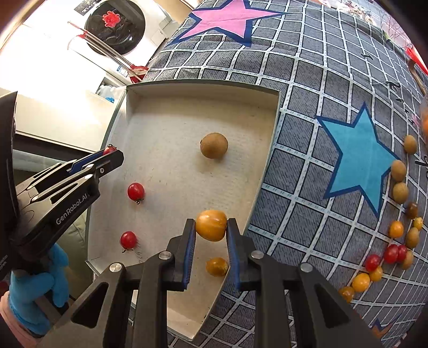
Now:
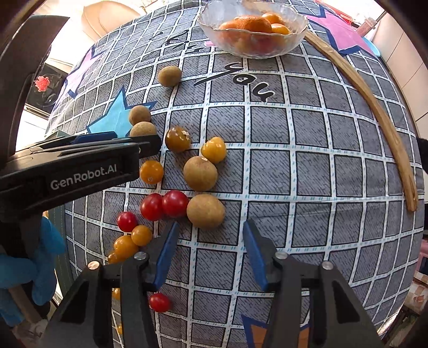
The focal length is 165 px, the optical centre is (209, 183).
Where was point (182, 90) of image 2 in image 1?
[410, 162]
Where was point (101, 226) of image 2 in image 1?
[335, 264]
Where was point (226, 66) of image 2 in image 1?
[424, 156]
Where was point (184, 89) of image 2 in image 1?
[411, 162]
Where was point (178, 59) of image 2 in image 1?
[405, 122]
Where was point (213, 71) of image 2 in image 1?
[421, 157]
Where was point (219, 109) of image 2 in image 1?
[421, 194]
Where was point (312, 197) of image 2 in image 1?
out of view
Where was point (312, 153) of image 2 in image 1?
out of view
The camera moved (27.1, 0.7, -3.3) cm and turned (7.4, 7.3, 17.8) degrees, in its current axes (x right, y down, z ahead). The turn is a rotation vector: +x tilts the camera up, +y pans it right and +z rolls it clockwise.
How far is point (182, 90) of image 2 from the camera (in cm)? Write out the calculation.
Match in image 1: (410, 162)
Lens distortion: too large to triangulate
Depth by eye ≈ 16.1 cm
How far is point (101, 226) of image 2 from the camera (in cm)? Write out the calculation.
Match in image 1: (335, 264)
Lens distortion: too large to triangulate
Depth by eye ≈ 16.2 cm
